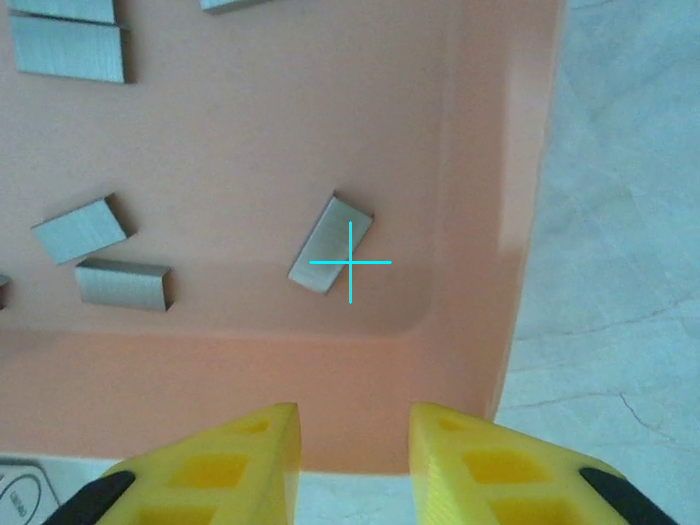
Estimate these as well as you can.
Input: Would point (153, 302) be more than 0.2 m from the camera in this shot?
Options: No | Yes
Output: No
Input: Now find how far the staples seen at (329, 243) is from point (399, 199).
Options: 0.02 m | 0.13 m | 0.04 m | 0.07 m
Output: 0.02 m
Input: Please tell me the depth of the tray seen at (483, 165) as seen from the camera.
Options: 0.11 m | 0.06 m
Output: 0.11 m
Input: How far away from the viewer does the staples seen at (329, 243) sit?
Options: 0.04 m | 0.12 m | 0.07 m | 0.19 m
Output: 0.12 m
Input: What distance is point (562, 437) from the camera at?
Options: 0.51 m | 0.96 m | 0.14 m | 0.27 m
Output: 0.14 m
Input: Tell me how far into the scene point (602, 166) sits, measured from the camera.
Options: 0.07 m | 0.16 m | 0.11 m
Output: 0.11 m
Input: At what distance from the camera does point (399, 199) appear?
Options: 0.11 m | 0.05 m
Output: 0.11 m
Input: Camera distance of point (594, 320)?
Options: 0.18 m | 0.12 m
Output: 0.12 m
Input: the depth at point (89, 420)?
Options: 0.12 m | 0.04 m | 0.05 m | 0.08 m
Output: 0.12 m
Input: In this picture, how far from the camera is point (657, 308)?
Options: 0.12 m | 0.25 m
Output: 0.12 m
